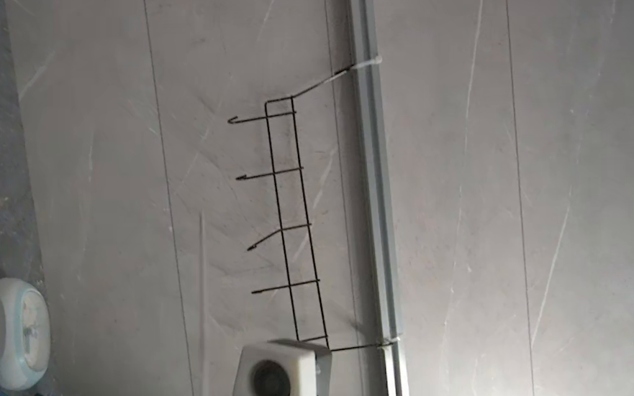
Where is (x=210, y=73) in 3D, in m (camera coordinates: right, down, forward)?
(-0.152, -0.160, 0.683)

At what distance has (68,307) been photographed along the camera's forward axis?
2.046 feet

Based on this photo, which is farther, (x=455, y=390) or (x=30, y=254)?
(x=455, y=390)

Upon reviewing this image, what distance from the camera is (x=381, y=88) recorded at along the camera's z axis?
2.336 feet

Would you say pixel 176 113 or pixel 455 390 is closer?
pixel 176 113

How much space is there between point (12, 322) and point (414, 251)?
0.53m

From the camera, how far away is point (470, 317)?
745 millimetres

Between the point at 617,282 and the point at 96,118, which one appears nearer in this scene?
the point at 96,118

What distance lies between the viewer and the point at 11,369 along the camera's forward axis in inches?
14.99

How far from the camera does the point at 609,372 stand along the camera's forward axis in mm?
789

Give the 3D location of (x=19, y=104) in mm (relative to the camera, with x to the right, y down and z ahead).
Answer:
(-410, -125, 618)

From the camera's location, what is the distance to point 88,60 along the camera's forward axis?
647 mm

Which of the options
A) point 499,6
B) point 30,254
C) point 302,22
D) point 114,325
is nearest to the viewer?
point 30,254

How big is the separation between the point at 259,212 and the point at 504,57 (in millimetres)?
383

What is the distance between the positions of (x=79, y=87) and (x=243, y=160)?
0.815ft

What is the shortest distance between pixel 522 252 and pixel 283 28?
44.7 cm

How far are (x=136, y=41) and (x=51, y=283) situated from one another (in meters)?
0.34

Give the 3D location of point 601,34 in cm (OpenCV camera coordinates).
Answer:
(36.7, -19.7, 78.8)

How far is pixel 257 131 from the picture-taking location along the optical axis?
69.2 cm

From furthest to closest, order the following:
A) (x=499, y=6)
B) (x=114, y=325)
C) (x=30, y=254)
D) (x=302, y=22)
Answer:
1. (x=499, y=6)
2. (x=302, y=22)
3. (x=114, y=325)
4. (x=30, y=254)

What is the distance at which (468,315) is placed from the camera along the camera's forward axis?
2.442 feet

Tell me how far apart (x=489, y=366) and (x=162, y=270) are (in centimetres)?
49.1

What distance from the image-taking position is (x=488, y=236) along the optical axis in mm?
752
